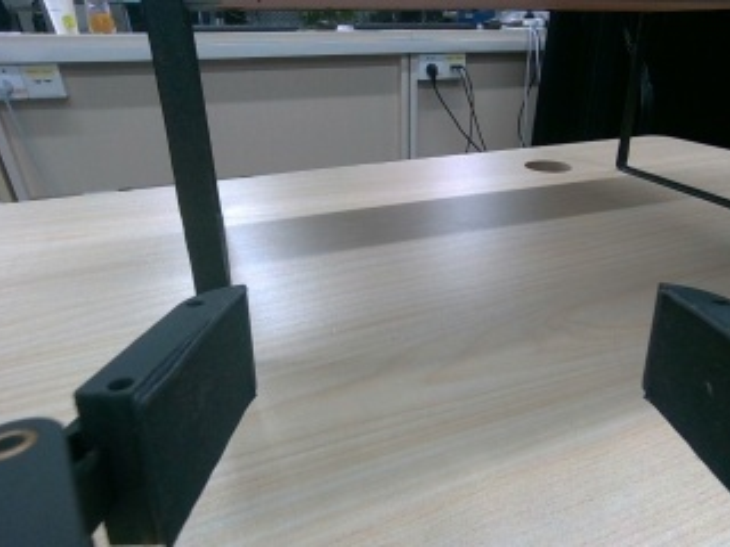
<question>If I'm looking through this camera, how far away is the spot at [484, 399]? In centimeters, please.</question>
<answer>Around 16.3 cm.</answer>
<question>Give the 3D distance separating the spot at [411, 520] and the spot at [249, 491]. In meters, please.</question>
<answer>Around 0.044 m, point to point.</answer>
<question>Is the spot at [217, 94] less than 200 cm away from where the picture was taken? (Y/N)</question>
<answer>Y.</answer>
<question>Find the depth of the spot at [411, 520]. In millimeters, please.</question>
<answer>Depth: 124 mm.</answer>
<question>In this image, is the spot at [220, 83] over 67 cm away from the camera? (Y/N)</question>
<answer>Y.</answer>
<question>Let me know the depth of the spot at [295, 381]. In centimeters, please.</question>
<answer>I'd estimate 17.6 cm.</answer>
